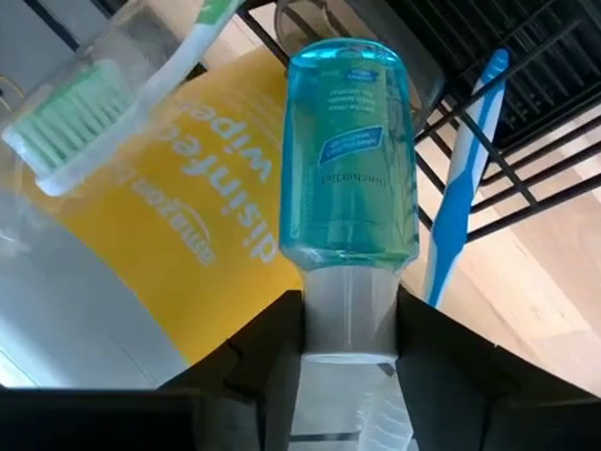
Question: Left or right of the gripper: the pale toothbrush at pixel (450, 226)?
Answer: right

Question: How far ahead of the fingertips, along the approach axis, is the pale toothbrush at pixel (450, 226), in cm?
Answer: 4.0

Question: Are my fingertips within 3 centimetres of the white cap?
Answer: yes

